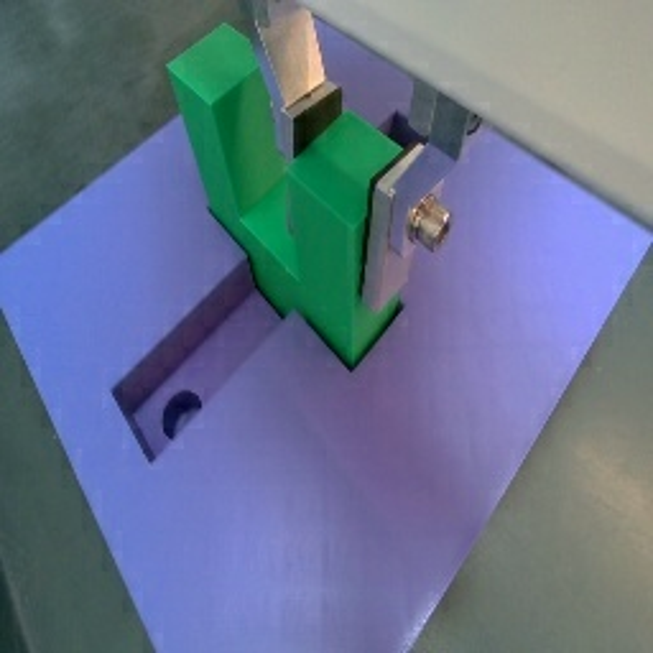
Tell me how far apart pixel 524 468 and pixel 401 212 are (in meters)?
0.137

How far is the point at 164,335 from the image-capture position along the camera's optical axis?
0.583 feet

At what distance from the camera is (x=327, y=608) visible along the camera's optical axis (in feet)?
0.421

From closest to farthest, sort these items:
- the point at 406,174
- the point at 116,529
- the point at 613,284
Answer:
1. the point at 406,174
2. the point at 116,529
3. the point at 613,284

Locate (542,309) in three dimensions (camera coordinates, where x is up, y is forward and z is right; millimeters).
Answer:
(6, 167, 94)

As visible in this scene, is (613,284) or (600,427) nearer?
(613,284)

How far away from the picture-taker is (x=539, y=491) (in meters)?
0.188

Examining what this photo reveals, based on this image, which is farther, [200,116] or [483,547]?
[483,547]

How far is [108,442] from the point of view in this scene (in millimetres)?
158

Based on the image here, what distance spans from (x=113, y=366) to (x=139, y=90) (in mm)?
205

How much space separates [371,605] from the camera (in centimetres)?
12.8

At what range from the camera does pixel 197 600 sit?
13.2cm

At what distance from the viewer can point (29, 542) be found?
19.8 centimetres

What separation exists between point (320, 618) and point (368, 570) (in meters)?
0.019

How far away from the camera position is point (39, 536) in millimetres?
199

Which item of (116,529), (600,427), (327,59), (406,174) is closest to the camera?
(406,174)

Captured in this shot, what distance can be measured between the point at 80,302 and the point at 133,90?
0.568 ft

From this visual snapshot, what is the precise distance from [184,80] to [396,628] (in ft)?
0.535

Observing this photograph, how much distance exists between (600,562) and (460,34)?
188 mm

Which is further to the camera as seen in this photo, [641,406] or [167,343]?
[641,406]

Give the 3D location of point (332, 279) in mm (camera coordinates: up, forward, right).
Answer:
(13, 139, 5)

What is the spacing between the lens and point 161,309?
0.183 meters

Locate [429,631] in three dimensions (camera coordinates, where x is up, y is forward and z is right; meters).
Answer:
(-0.097, 0.169, 0.047)
